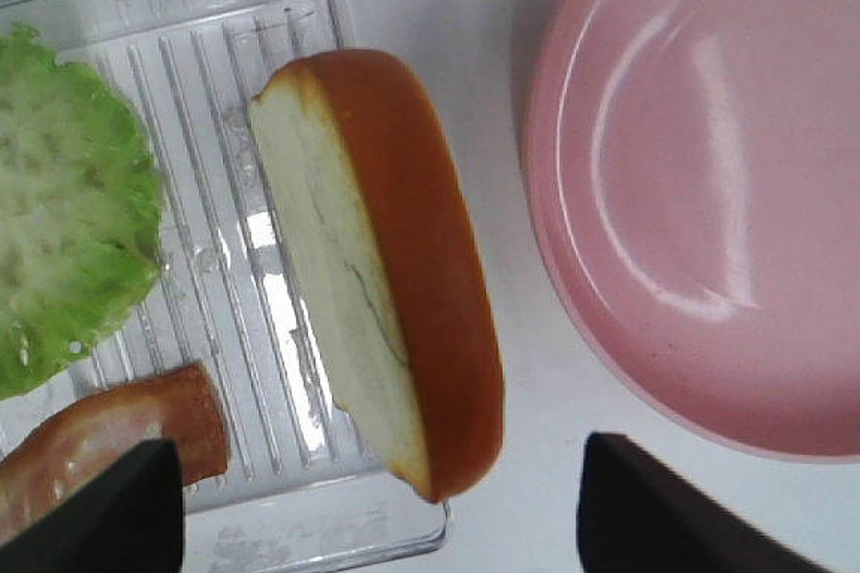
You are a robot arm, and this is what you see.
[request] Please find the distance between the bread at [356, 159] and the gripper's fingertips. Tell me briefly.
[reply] The bread at [356, 159] is 57 mm away.
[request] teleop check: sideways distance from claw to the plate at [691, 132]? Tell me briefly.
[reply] About 109 mm to the right, I think.
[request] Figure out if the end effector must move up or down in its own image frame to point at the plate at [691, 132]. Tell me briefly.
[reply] Up, toward the plate at [691, 132].
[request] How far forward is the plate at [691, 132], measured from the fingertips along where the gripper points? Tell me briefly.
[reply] 155 mm.
